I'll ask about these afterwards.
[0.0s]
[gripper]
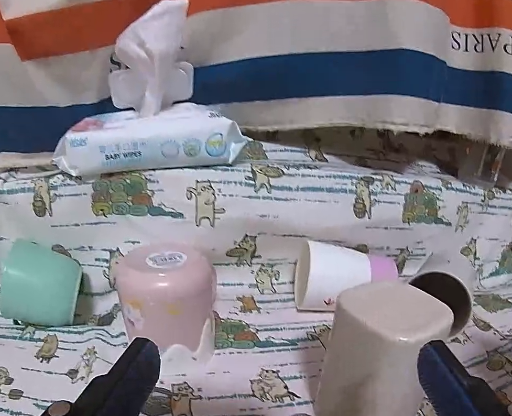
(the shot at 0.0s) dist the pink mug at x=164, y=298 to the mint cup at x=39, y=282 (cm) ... 17.1
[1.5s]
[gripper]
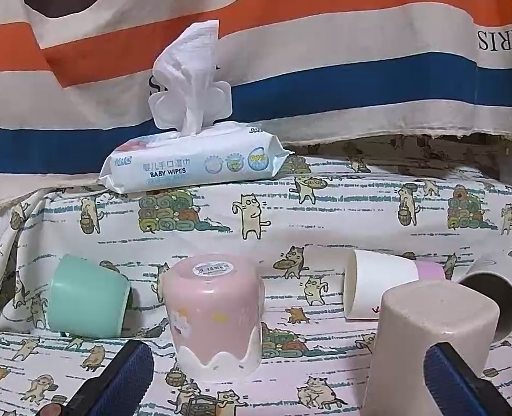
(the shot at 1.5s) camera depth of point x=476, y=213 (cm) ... 38.6
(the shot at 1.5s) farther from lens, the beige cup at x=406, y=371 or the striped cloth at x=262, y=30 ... striped cloth
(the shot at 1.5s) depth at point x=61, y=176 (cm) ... 38.1
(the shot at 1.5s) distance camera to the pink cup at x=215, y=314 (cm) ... 23.4
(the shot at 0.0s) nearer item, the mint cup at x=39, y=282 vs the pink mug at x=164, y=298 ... pink mug
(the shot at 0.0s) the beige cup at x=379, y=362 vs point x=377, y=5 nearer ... beige cup at x=379, y=362
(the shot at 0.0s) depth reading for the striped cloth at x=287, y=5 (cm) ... 36.5
